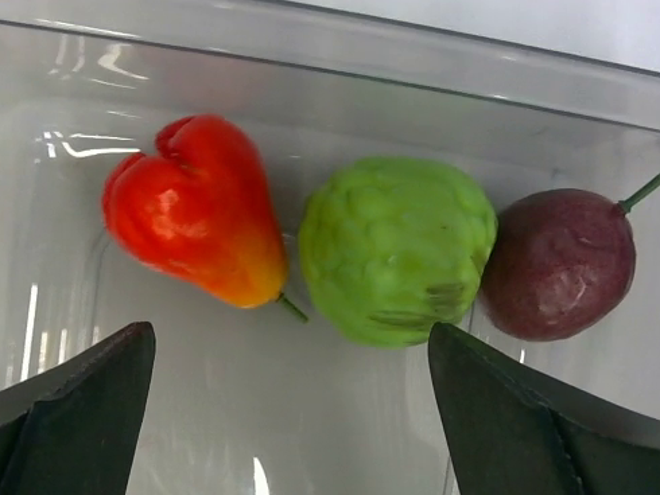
(1) Say how far the spot at (338, 201) is from the spot at (232, 413). Use inches. Just the number.
Solution: 4.6
(2) I'm trying to figure out if the spot at (486, 425) or the spot at (523, 210) is closer to the camera. Which?
Solution: spot at (486, 425)
(3) I'd like the distance from the camera to the spot at (380, 323). Use inches. Just the number.
Solution: 7.0
(4) Which is nearer to us in this shot, the spot at (74, 115) or the spot at (338, 201)?
Solution: spot at (338, 201)
(5) Less than 4 inches between the lens and the spot at (169, 6)? True or false?
Solution: false
(6) Checking: how far is the spot at (232, 413) from my camera right now in inches? Just the number.
Solution: 9.4
(7) Using depth, how far is the spot at (74, 115) from the spot at (380, 323) in inches? Just the number.
Solution: 6.1
